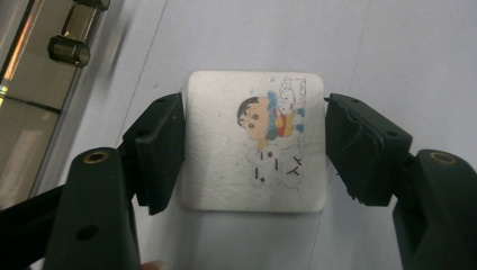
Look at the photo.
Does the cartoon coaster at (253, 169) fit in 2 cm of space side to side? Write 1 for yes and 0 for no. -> 0
